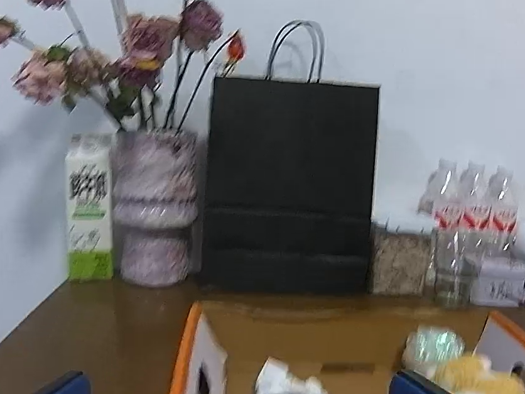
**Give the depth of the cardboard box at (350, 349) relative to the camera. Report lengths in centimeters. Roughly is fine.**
~47 cm

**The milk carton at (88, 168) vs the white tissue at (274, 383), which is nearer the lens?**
the white tissue

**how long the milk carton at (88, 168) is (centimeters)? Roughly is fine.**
~23 cm

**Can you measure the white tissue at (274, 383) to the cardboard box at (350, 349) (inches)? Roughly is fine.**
~4 in

